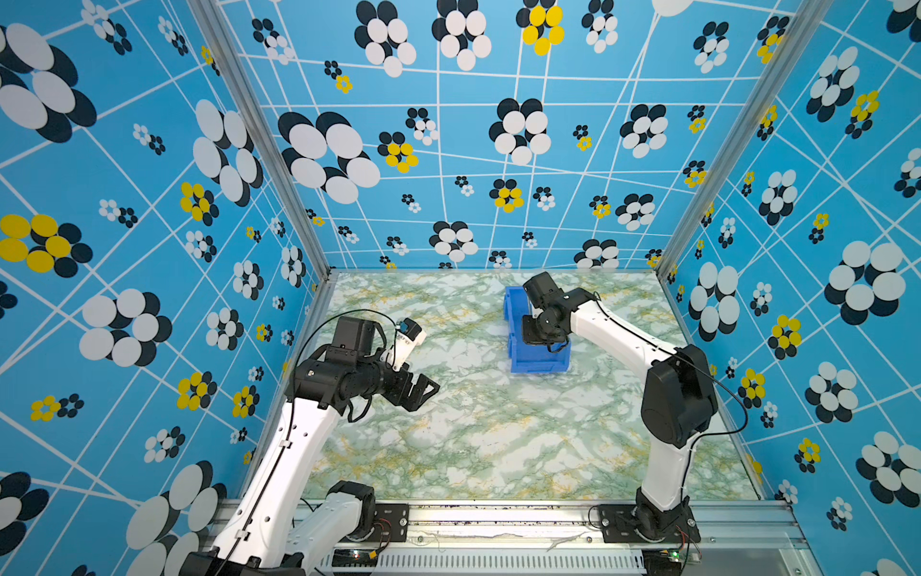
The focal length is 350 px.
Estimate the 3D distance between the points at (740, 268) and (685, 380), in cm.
54.7
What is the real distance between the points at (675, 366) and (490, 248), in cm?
76.5
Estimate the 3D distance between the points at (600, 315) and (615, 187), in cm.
55.9
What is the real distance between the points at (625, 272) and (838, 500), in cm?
76.2
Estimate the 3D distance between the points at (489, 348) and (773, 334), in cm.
68.3
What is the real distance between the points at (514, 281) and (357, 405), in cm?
62.5
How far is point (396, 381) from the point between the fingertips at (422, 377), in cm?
10.4
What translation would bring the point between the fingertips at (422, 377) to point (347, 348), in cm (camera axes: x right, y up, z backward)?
-9.2, 8.4, 18.2
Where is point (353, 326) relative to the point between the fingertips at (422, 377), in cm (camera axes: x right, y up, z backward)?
-8.4, 11.7, 17.7
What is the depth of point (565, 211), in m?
1.09
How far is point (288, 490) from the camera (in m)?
0.41
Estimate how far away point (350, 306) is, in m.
1.14
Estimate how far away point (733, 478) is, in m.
0.81
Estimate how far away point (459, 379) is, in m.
0.96
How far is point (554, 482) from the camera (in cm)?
80.5
